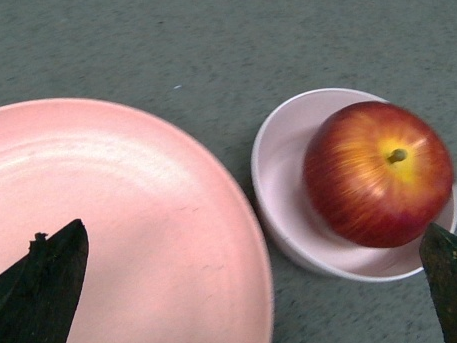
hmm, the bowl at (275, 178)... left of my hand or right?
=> right
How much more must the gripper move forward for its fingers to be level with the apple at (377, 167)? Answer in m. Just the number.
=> 0.087
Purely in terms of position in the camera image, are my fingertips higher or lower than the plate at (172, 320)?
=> higher
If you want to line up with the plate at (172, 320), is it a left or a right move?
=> left
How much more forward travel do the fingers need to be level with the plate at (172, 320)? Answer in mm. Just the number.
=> 63
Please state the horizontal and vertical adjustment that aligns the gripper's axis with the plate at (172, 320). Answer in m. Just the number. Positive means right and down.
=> (-0.032, 0.111)
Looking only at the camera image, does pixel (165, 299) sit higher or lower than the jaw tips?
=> lower
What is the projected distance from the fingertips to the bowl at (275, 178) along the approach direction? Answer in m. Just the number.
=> 0.133
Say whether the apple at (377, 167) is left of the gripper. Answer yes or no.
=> no
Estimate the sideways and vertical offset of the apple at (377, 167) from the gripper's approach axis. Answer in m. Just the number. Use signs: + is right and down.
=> (0.070, 0.031)
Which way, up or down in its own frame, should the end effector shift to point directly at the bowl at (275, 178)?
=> down
